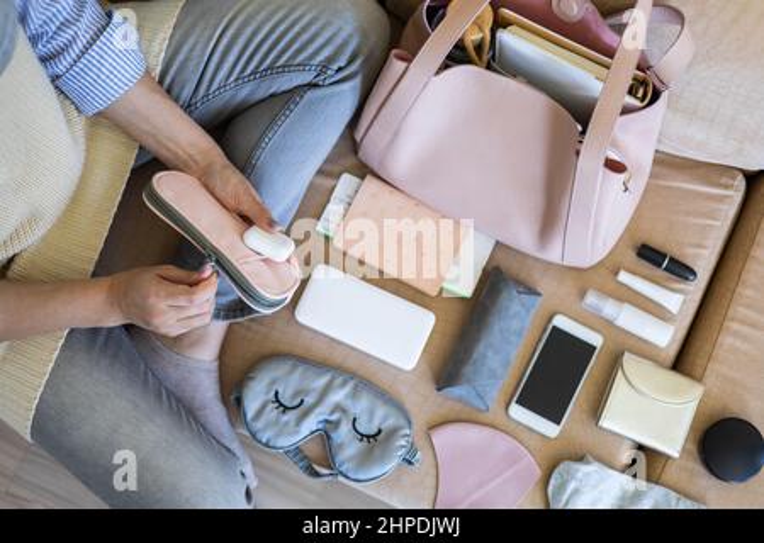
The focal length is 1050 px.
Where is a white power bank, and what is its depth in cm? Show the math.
Pixel: (365, 318)
Endpoints: (306, 291), (425, 343)
Apparent span = sqrt((425 - 306)^2 + (343 - 291)^2) = 130 px
Real span: about 15.3 cm
Depth = focal length * real span / apparent span = 1050 * 15.3 / 130 = 123.6 cm
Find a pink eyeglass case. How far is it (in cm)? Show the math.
Pixel: (221, 240)
Endpoints: (155, 177), (287, 302)
Apparent span = sqrt((287 - 155)^2 + (302 - 177)^2) = 182 px
Real span: about 18.8 cm
Depth = focal length * real span / apparent span = 1050 * 18.8 / 182 = 108.5 cm
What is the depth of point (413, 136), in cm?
119.6
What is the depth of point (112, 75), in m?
1.089
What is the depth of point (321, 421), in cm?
121.6
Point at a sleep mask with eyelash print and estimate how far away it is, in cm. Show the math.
Pixel: (326, 413)
Endpoints: (240, 386), (418, 455)
Apparent span = sqrt((418 - 240)^2 + (455 - 386)^2) = 191 px
Real span: about 22.1 cm
Depth = focal length * real span / apparent span = 1050 * 22.1 / 191 = 121.5 cm
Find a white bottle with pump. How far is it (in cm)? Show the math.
Pixel: (629, 318)
Endpoints: (584, 297), (669, 338)
Apparent span = sqrt((669 - 584)^2 + (338 - 297)^2) = 94 px
Real span: about 11.0 cm
Depth = focal length * real span / apparent span = 1050 * 11.0 / 94 = 122.9 cm
